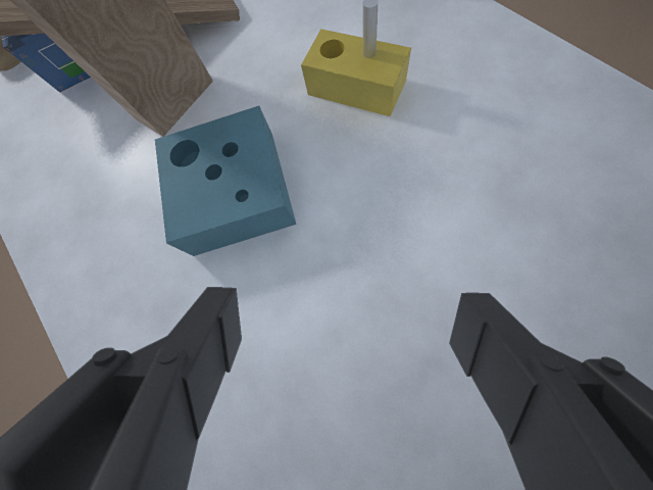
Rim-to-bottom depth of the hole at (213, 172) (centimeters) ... 1
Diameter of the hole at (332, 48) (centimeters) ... 2
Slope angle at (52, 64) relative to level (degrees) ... 90
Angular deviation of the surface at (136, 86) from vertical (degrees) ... 0
